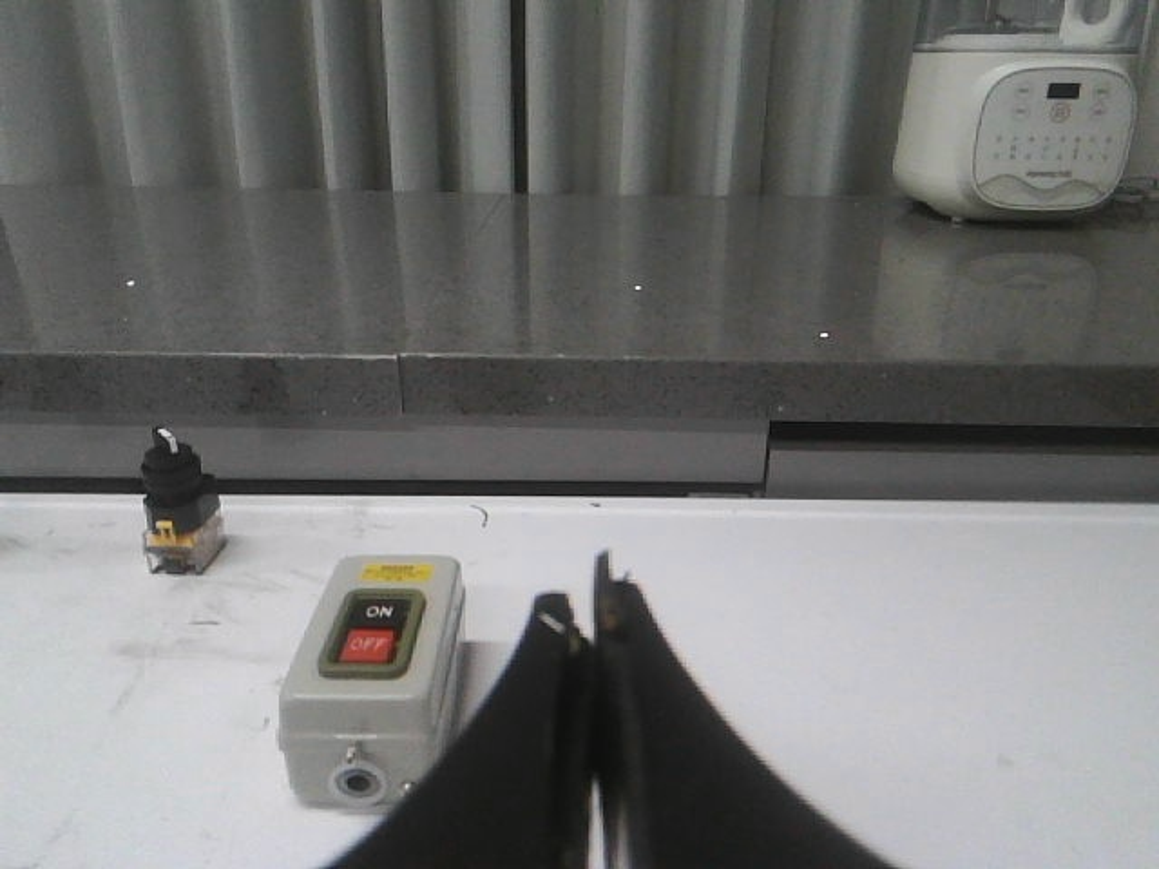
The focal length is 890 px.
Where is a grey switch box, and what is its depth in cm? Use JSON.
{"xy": [373, 676], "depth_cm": 32.4}
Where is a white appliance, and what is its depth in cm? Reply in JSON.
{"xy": [1024, 109], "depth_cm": 81.8}
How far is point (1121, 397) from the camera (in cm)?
51.8
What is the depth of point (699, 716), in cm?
8.2
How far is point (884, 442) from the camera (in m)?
0.55
